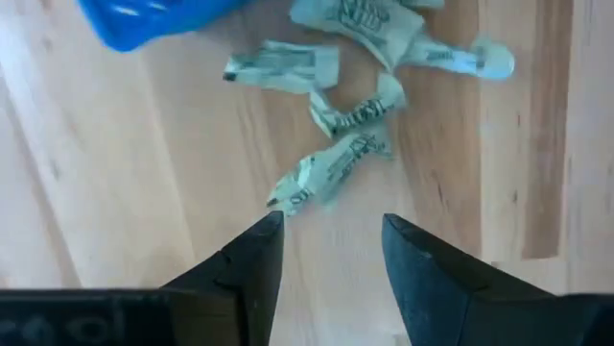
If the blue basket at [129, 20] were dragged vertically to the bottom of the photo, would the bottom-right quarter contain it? No.
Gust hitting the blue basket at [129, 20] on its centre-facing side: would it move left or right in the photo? Left.
